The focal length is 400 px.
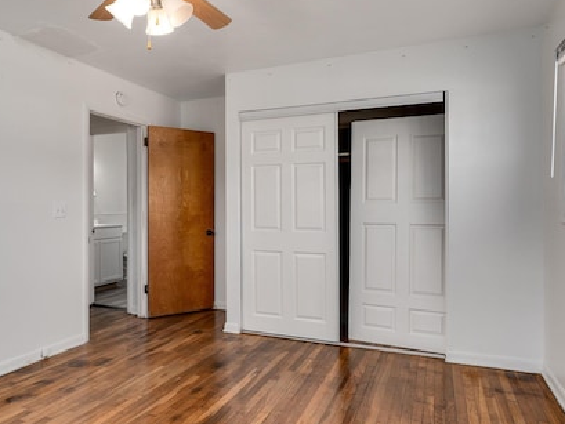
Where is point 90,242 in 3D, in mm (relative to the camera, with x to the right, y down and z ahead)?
(-1854, 292, 3747)

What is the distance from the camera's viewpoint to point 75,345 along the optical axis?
10.9ft

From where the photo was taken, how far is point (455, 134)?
3075mm

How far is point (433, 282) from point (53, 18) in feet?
11.4

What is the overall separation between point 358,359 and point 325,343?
1.42 feet

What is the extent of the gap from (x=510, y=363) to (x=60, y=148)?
3864 millimetres

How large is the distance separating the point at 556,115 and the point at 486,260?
1.09 meters

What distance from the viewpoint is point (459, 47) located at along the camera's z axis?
10.1 ft

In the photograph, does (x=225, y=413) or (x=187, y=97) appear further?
(x=187, y=97)

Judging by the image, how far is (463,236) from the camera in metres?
3.07

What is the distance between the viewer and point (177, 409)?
231 centimetres

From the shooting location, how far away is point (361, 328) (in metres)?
3.63

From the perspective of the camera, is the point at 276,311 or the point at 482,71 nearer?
the point at 482,71

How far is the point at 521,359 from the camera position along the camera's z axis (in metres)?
2.94

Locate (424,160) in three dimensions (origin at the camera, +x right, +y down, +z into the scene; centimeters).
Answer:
(119, -43, 340)

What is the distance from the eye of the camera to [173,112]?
15.5 ft

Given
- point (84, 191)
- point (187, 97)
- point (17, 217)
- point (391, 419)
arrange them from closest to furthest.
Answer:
point (391, 419), point (17, 217), point (84, 191), point (187, 97)

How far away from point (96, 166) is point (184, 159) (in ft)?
8.51

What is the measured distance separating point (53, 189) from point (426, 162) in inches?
122

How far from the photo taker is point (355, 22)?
2772mm

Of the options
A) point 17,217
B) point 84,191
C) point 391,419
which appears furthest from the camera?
point 84,191

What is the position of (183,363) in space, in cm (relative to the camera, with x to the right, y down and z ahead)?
(-76, 115, 300)
